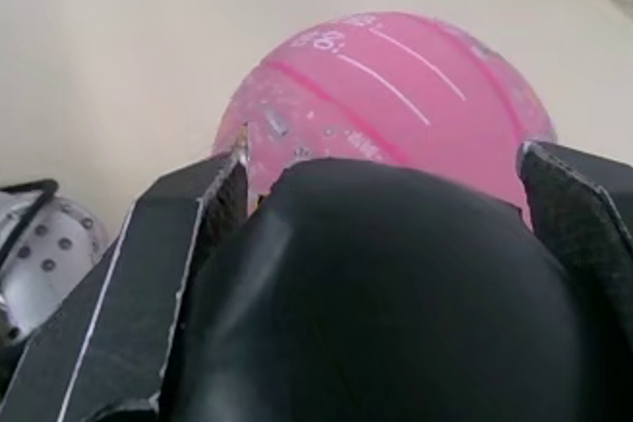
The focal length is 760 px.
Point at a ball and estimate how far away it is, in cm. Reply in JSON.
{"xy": [393, 90], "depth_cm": 31.7}
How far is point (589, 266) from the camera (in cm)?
7.4
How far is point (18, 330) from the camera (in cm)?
32.1
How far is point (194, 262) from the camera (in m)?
0.070
